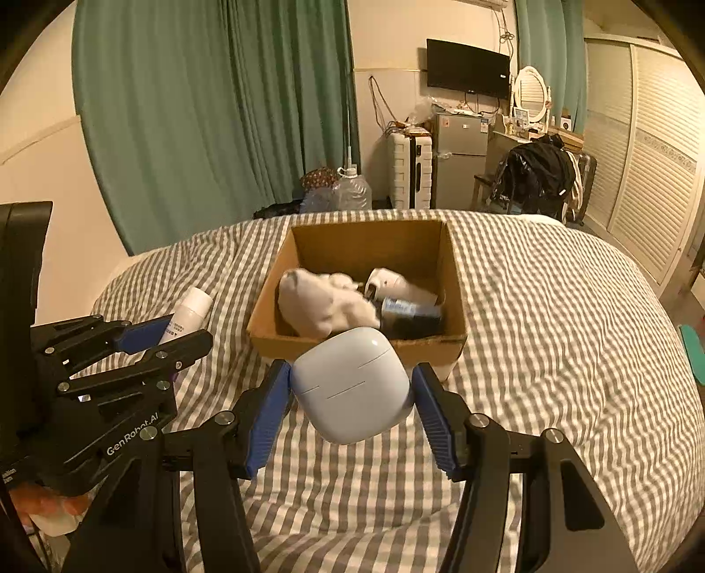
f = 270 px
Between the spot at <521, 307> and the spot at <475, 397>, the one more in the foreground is the spot at <475, 397>.
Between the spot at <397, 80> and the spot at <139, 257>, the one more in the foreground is the spot at <139, 257>.
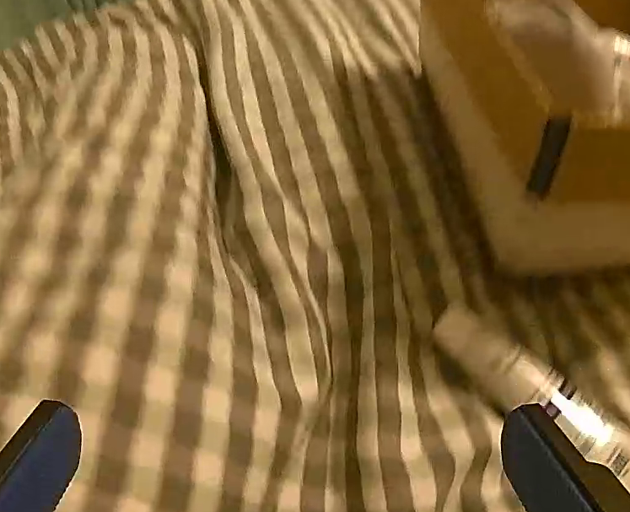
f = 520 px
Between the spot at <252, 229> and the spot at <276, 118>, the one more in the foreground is the spot at <252, 229>.
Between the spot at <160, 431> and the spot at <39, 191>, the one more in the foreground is the spot at <160, 431>.
